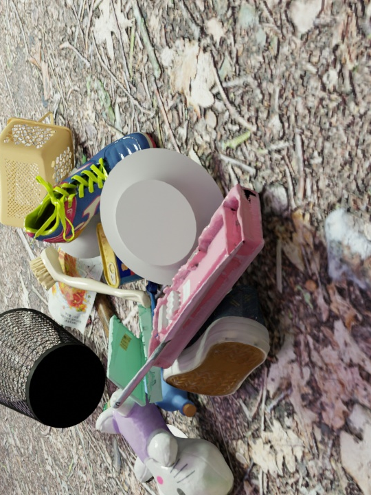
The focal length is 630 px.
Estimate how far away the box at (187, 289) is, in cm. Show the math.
Opposite edges: (258, 194), (115, 407)
Real size parallel to the image plane ≈ 27.5 cm
Apparent size = √((258 − 115)² + (407 − 194)²) = 257 px
Distance = focal length × real size / apparent size = 630 × 27.5 / 257 = 67.4 cm
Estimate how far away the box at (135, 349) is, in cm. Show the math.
Opposite edges: (139, 305), (155, 403)
Real size parallel to the image plane ≈ 14.0 cm
Apparent size = √((155 − 139)² + (403 − 305)²) = 99 px
Distance = focal length × real size / apparent size = 630 × 14.0 / 99 = 89.1 cm
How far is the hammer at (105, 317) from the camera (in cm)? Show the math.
Opposite edges: (101, 294), (146, 482)
Real size parallel to the image plane ≈ 32.0 cm
Apparent size = √((146 − 101)² + (482 − 294)²) = 193 px
Distance = focal length × real size / apparent size = 630 × 32.0 / 193 = 104.5 cm
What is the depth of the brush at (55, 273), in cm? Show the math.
Opposite edges: (40, 255), (147, 307)
Real size parallel to the image plane ≈ 19.4 cm
Apparent size = √((147 − 40)² + (307 − 255)²) = 119 px
Distance = focal length × real size / apparent size = 630 × 19.4 / 119 = 102.7 cm
